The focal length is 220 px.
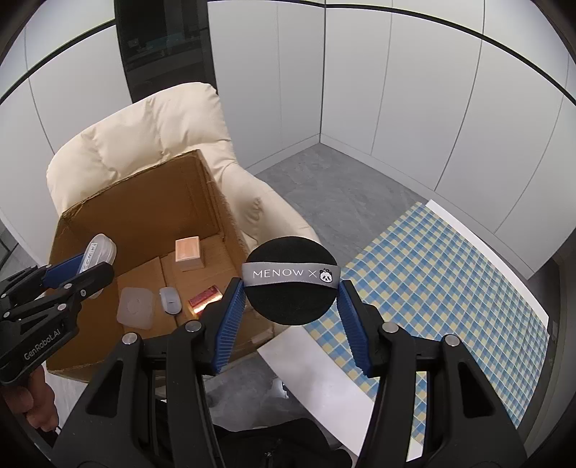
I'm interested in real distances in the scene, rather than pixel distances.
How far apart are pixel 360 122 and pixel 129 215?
131.7cm

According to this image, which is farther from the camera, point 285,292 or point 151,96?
point 151,96

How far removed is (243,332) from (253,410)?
23.35 inches

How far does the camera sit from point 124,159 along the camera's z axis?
414 mm

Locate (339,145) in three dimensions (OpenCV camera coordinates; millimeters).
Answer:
(358, -571, 1453)

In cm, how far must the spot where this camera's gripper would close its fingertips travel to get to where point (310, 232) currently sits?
22.6

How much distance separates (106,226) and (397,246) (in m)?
0.566

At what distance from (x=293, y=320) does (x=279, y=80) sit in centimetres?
122.2

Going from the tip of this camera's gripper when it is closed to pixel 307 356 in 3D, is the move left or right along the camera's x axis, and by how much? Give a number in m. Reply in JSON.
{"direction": "right", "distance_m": 0.026}

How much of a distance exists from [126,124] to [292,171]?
1042mm

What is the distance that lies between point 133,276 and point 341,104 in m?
1.406

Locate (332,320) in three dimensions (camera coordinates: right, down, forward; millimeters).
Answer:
(68, 146, 319)

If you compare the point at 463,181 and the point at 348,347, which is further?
the point at 463,181

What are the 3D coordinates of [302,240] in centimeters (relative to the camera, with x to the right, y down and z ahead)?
(0.8, 0.8, 12.7)

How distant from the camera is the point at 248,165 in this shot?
1.234m

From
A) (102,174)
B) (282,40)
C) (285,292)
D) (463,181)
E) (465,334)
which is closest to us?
(285,292)

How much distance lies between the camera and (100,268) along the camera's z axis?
0.123m

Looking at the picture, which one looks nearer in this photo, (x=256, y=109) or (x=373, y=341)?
(x=373, y=341)

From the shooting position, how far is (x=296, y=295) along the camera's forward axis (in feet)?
0.363

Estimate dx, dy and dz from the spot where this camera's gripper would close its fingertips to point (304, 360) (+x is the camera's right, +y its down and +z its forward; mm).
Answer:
(21, 159, 152)

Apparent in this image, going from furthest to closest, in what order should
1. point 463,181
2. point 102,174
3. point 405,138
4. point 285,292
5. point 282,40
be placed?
point 405,138
point 463,181
point 282,40
point 102,174
point 285,292

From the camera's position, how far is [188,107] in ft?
1.420

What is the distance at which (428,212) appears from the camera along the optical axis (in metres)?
0.469

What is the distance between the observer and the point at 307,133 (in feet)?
4.683

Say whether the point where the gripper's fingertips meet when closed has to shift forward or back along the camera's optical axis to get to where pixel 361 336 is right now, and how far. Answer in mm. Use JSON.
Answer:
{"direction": "back", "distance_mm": 57}

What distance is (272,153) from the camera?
131.7 cm

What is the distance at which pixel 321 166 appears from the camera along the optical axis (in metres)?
1.361
